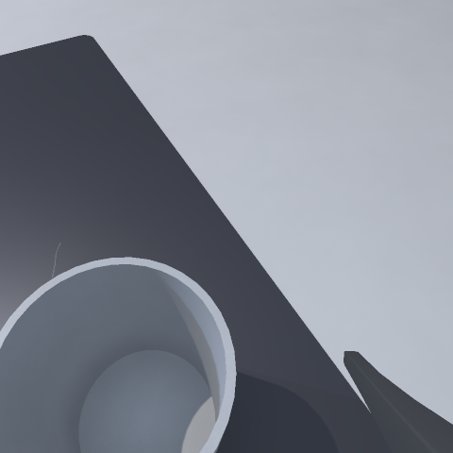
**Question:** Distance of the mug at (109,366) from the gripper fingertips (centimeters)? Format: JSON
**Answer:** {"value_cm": 12.3}

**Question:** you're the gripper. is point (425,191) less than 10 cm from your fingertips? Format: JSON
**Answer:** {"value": false}

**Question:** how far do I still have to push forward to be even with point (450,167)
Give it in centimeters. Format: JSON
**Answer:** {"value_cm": 22.0}

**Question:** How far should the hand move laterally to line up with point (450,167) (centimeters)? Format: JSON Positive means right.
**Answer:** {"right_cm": 22.5}

